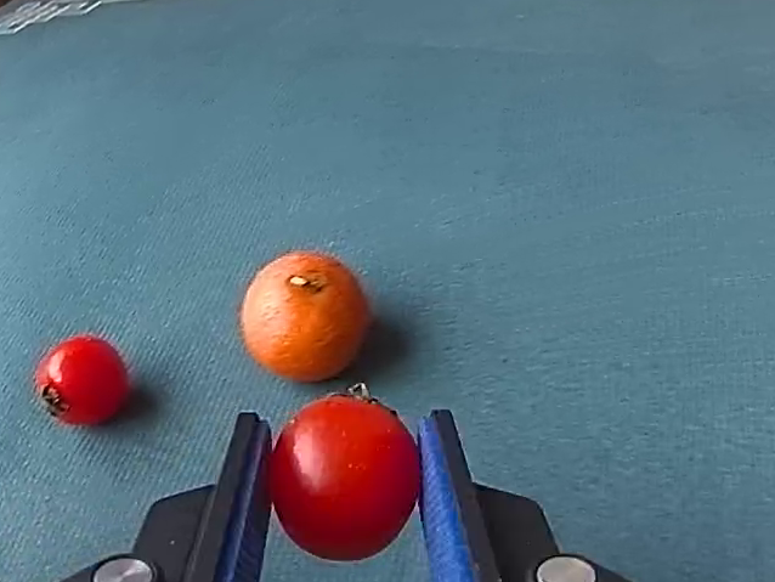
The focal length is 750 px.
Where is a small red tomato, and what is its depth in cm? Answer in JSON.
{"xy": [84, 380], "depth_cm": 21.9}
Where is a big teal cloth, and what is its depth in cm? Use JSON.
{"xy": [592, 122], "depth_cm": 31.2}
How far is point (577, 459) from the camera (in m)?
0.196
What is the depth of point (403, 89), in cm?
35.1
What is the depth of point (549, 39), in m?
0.373
